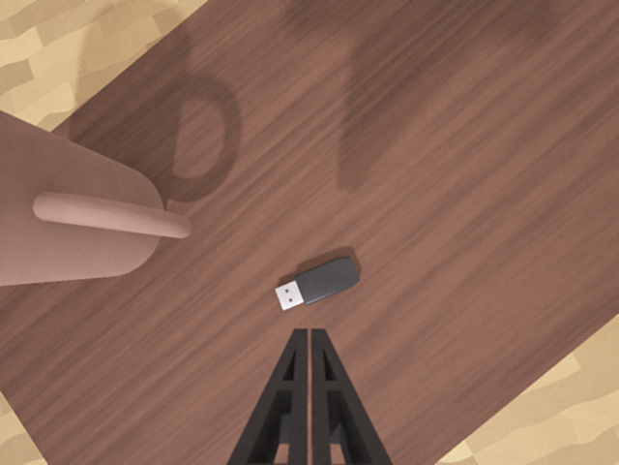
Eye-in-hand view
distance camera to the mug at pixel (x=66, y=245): 12.5 cm.
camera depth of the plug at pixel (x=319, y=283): 17.1 cm.
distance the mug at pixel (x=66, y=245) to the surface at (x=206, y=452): 13.1 cm.
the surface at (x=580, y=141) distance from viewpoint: 17.4 cm.
